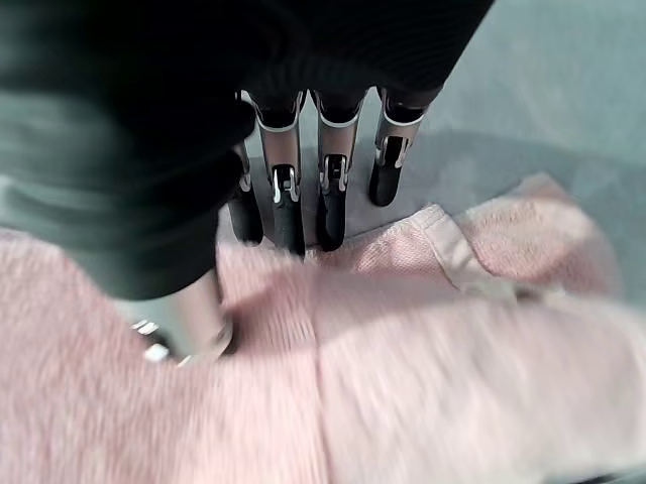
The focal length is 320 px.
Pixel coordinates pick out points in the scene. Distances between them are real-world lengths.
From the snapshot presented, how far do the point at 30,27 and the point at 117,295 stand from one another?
1.96 inches

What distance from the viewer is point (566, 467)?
0.10 metres

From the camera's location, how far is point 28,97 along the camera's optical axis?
1.99 inches

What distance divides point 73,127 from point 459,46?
3.15 inches

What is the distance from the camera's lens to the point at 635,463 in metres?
0.12

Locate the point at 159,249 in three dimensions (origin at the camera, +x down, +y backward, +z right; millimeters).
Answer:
(-2, -67, -31)

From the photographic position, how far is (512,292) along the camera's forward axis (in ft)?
0.39

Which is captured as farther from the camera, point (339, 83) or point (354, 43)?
point (339, 83)

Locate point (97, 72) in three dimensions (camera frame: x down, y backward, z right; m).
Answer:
(-0.029, -0.049, -0.032)

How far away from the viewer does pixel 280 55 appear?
0.07 meters

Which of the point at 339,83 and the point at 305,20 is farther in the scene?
the point at 339,83

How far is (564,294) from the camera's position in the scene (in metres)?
0.12

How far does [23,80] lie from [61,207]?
2.3 centimetres

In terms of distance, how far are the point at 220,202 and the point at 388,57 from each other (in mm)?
48

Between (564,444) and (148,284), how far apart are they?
0.13 meters

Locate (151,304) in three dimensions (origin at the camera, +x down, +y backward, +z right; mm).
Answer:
(12, -81, -39)

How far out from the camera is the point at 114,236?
0.224 ft

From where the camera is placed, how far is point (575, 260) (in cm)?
15.2

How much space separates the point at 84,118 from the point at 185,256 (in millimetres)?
30

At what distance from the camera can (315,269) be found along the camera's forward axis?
0.342 feet

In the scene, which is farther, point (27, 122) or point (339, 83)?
point (339, 83)
